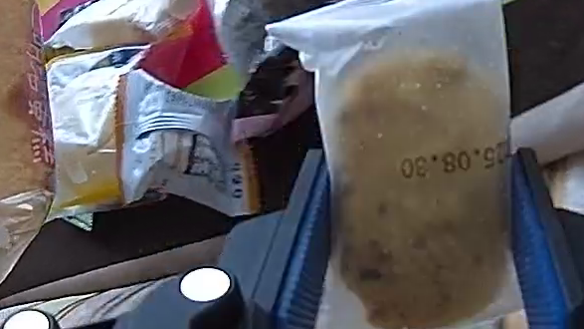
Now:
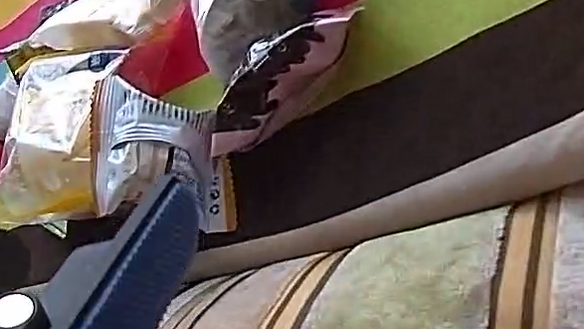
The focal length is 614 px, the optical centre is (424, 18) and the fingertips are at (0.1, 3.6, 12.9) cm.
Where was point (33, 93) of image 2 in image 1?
[56, 90]
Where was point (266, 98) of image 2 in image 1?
[285, 84]
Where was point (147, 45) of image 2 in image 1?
[167, 40]
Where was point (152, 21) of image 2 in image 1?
[171, 17]
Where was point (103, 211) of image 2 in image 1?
[129, 199]
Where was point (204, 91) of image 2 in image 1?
[224, 81]
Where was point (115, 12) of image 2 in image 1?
[134, 10]
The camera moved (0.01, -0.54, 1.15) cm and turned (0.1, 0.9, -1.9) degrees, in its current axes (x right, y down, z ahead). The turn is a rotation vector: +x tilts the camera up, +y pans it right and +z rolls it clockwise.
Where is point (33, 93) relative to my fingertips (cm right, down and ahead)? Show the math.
Match in image 1: (56, 90)
Lens distortion: too large to triangulate
Estimated depth ≈ 25.3 cm
Right of the camera ≈ -19.1 cm
Down from the camera ≈ 3.6 cm
From the fingertips = (right, down, depth) - fingertips = (-19.1, 3.6, 25.3) - (0.1, 3.6, 12.9) = (-19.2, 0.0, 12.4) cm
If I closed now, would that point be between the fingertips? no
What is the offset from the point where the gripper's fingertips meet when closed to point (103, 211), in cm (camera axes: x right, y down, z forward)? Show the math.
Match in image 1: (129, 199)
Lens distortion: too large to triangulate
Estimated depth ≈ 20.5 cm
Right of the camera ≈ -12.4 cm
Down from the camera ≈ 7.5 cm
From the fingertips = (right, down, depth) - fingertips = (-12.4, 7.5, 20.5) - (0.1, 3.6, 12.9) = (-12.5, 3.9, 7.6) cm
If I closed now, would that point be between the fingertips? no
